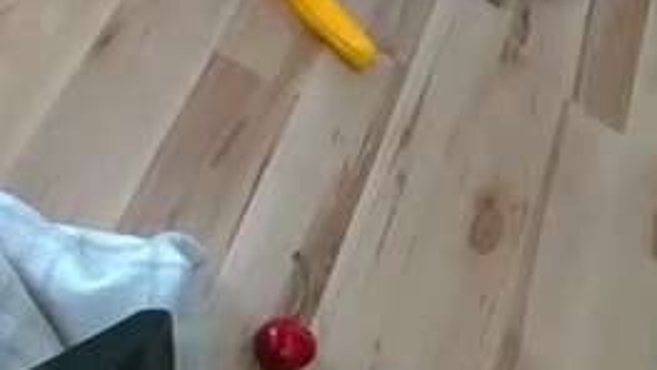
[request] Does the gap between the lens and the surface at x=211, y=263 exceed 0.6 metres?
[reply] no
[request] For the surface at x=433, y=336 and the surface at x=101, y=248, which is farther from the camera? Answer in a sentence.
[reply] That would be the surface at x=433, y=336.
[request] depth of the surface at x=498, y=243
I need it in meters. Tell me briefly.
[reply] Estimated at 0.393 metres.
[request] how far away is the surface at x=263, y=71 from the camera in this shot
I need it in meters. Tell me briefly.
[reply] About 0.372 metres.
[request] Along the viewing direction, how far away is the surface at x=196, y=21? I need it in meters. Answer in a sentence.
[reply] It's 0.367 metres away.
[request] What is the depth value of the surface at x=308, y=293? I need it in meters. Tell me briefly.
[reply] 0.342 metres, roughly.
